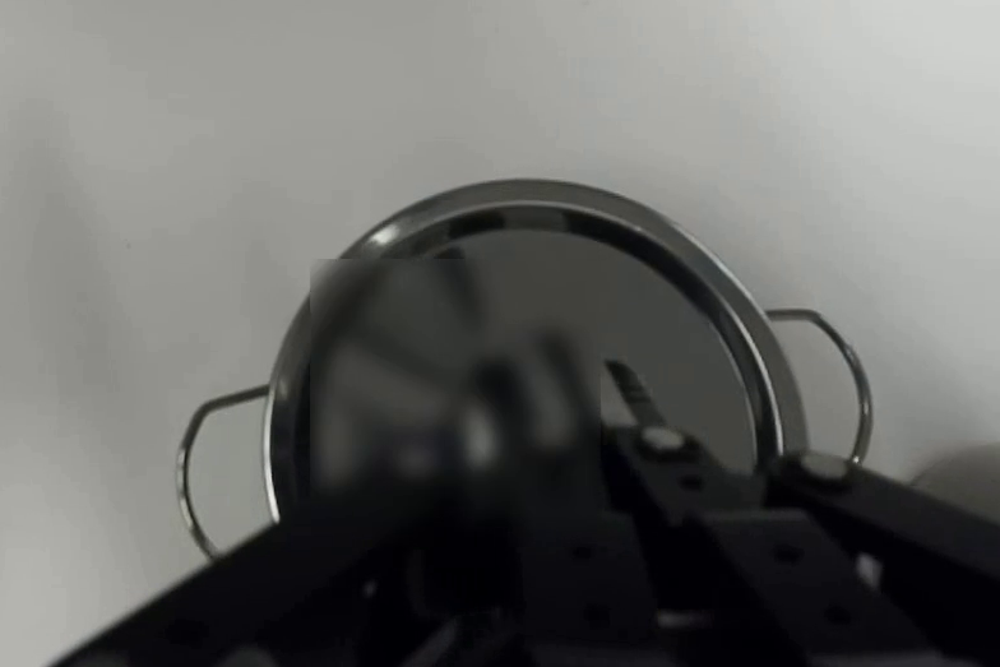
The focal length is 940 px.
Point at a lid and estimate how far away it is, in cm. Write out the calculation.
Position in the image: (517, 264)
Edges: (280, 357), (760, 312)
Span in pixels = sqrt((760 - 280)^2 + (357 - 312)^2) = 482 px
Physical span ≈ 9.6 cm
Distance = focal length * physical span / span in pixels = 940 * 9.6 / 482 = 18.7 cm
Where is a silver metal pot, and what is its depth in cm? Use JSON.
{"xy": [556, 207], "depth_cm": 19.2}
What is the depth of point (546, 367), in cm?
15.5
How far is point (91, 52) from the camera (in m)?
0.254
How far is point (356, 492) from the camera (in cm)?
11.5
